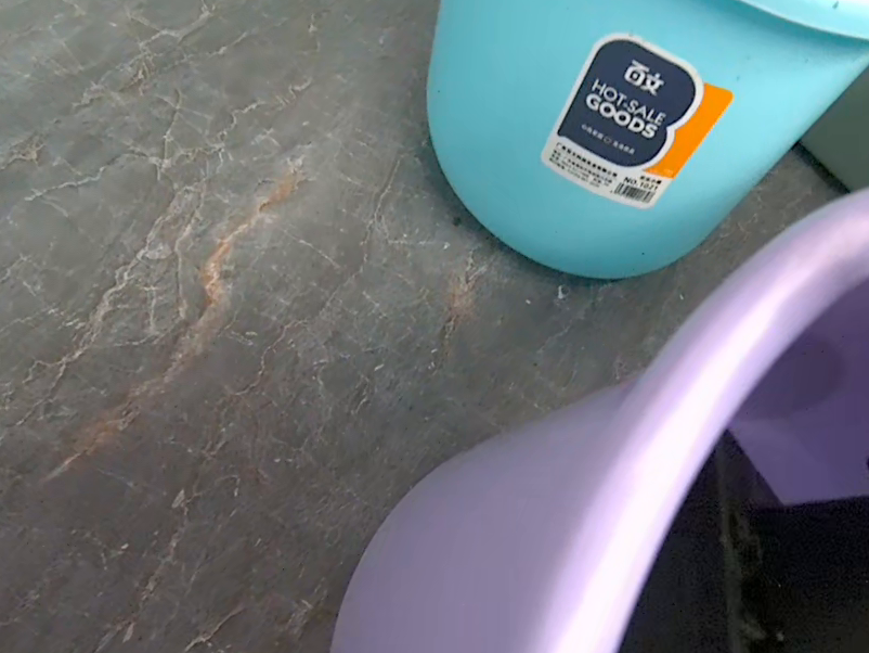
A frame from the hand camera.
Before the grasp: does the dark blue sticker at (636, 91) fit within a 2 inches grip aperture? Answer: Yes
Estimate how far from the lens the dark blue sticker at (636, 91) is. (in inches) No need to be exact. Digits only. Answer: 10
